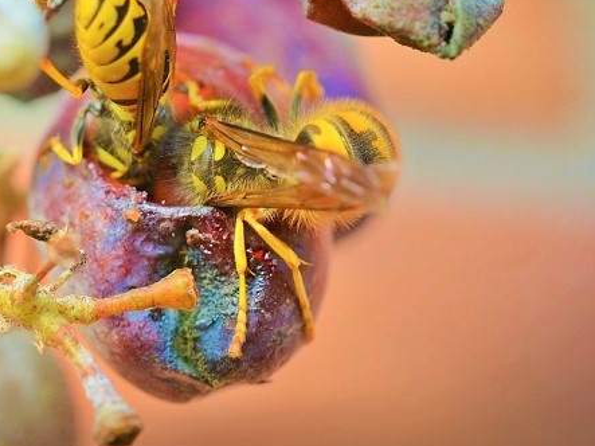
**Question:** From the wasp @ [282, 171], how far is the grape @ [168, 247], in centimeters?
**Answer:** 0.6 cm.

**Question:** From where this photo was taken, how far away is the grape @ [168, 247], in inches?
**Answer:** 3.5 in.

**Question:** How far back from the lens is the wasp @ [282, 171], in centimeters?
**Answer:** 8.7 cm.

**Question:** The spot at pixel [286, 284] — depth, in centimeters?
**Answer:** 8.9 cm.

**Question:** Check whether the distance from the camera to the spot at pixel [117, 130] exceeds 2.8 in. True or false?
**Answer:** True.

